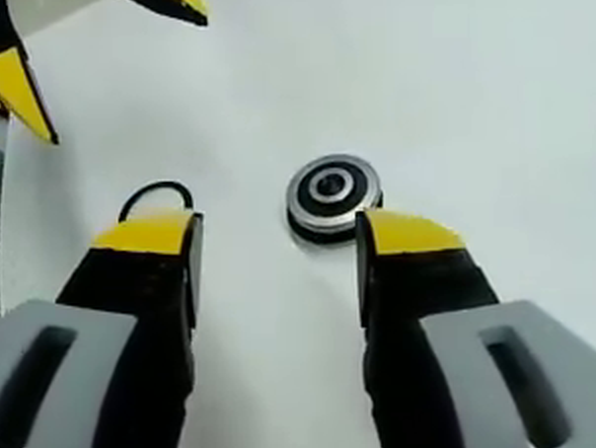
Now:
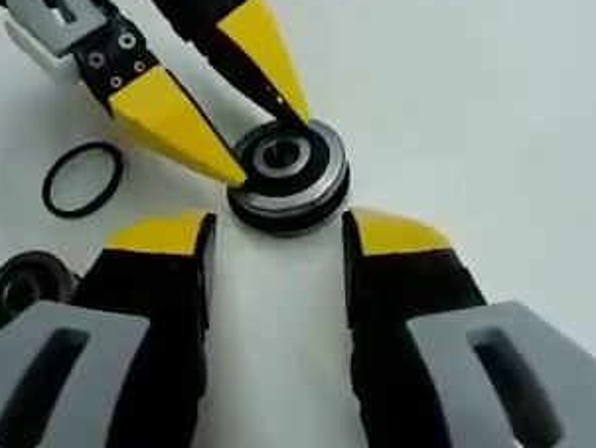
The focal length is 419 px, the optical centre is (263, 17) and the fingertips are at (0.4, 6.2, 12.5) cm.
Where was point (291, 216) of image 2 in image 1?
[336, 231]
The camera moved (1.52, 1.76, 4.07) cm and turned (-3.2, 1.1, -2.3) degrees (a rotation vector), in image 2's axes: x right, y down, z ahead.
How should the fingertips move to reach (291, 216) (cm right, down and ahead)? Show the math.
Match in image 1: (336, 231)
Lens distortion: too large to triangulate
Depth ≈ 12.2 cm
Right of the camera ≈ 0.9 cm
Down from the camera ≈ 6.3 cm
Offset = (right, down, depth) - fingertips = (0.9, 6.3, 12.2) - (0.4, 6.2, 12.5) = (0.5, 0.1, -0.3) cm
Between the fingers? yes
